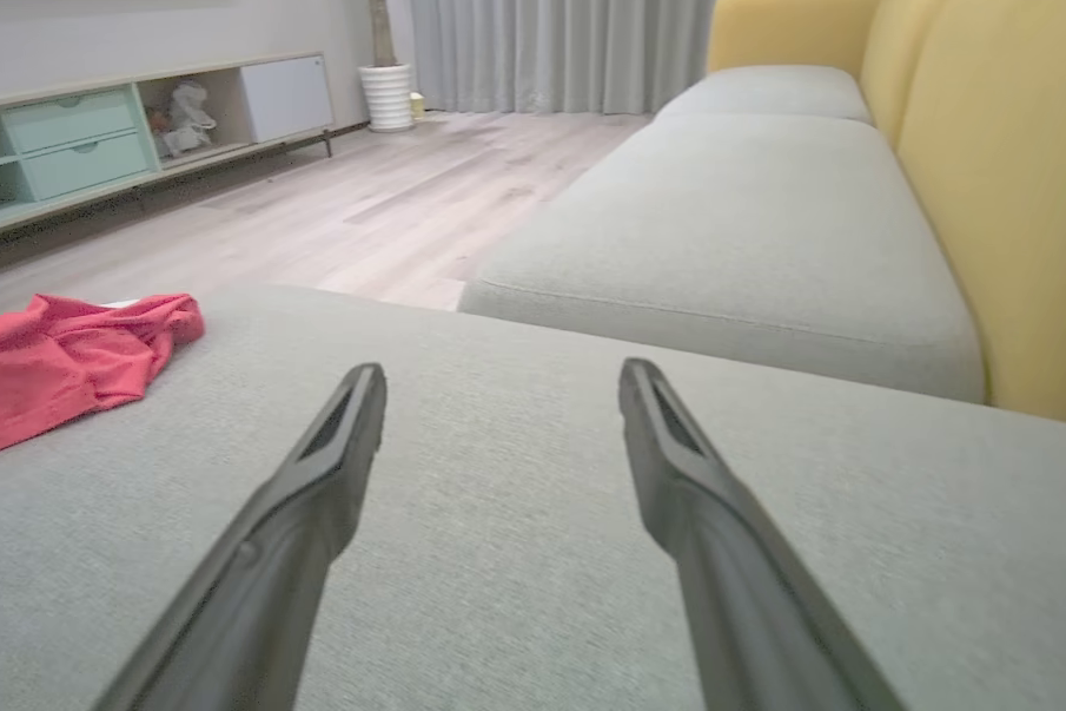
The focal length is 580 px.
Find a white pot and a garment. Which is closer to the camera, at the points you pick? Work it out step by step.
White pot: pixel (385, 81), depth ≈ 343.1 cm
Garment: pixel (55, 361), depth ≈ 42.1 cm
Comparison: 42.1 < 343.1
Closer to the camera: garment
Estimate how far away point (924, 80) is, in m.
1.11
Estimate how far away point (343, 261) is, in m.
1.70
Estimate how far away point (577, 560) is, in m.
0.28
